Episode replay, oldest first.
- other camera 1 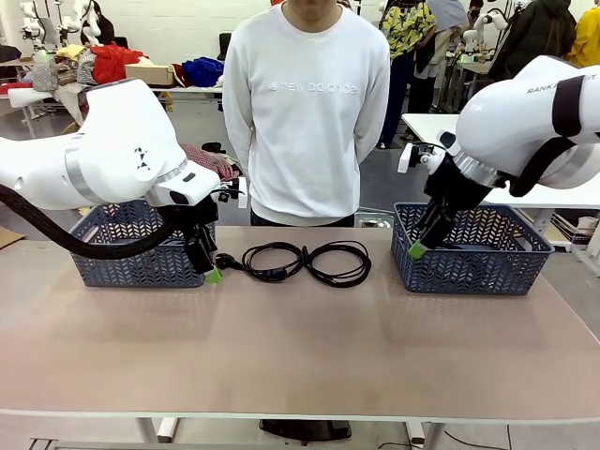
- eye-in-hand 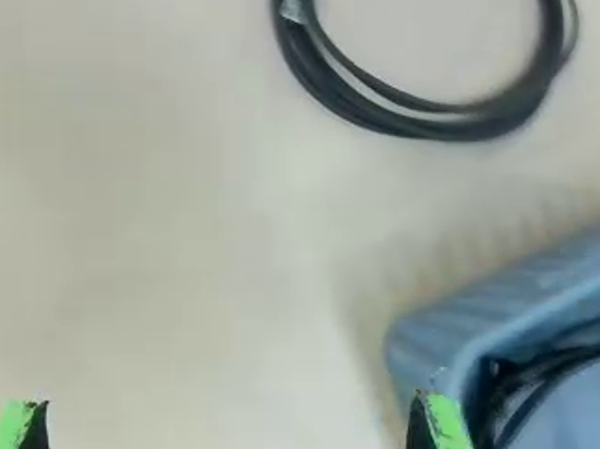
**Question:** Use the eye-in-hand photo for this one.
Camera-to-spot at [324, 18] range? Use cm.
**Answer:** ~34.8 cm

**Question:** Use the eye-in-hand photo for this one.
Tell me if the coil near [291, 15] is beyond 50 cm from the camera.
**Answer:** no

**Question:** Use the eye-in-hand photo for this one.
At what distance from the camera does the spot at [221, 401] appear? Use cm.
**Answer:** ~33.8 cm

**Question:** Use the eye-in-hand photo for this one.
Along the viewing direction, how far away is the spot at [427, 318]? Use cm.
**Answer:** ~32.6 cm

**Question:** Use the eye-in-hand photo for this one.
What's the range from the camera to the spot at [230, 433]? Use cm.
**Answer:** ~33.8 cm

